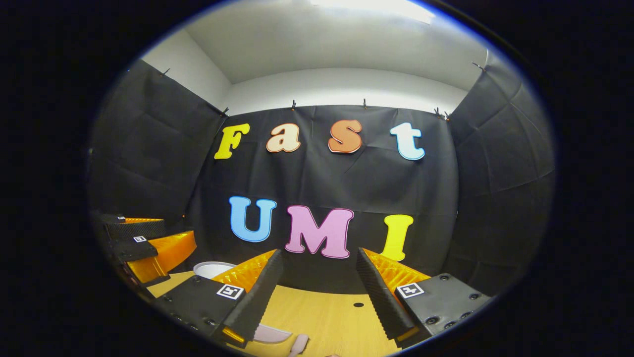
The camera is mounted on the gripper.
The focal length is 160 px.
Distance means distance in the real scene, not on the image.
### distance the point at (271, 193) and the point at (393, 220)
64.0 centimeters

### Which sits in front relative to the camera, the point at (271, 193) or the point at (393, 220)?
The point at (393, 220)

### Are the camera and the point at (236, 229) separated by more than 190 centimeters? Answer yes or no.
No

